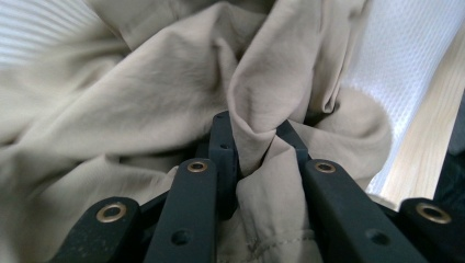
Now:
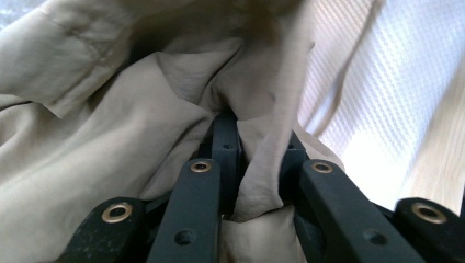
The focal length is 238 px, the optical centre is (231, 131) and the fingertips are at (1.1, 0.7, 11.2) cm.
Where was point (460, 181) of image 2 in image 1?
[448, 129]
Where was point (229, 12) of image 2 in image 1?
out of view
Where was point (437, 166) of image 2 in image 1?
[429, 115]
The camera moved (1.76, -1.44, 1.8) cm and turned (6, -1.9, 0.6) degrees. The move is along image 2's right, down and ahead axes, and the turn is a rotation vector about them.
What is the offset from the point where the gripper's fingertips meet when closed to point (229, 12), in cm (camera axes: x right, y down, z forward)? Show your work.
Same point in image 1: out of view, so can't triangulate
Depth ≈ 9.1 cm
Right of the camera = (x - centre x) * depth / focal length = (229 - 231) * 9.1 / 238 = -0.1 cm
Down from the camera = (y - centre y) * depth / focal length = (12 - 131) * 9.1 / 238 = -4.5 cm
From the fingertips = (right, down, depth) - fingertips = (-0.1, -4.5, 9.1) - (1.1, 0.7, 11.2) = (-1.2, -5.2, -2.1) cm
Would closing now pinch that exact spot? no
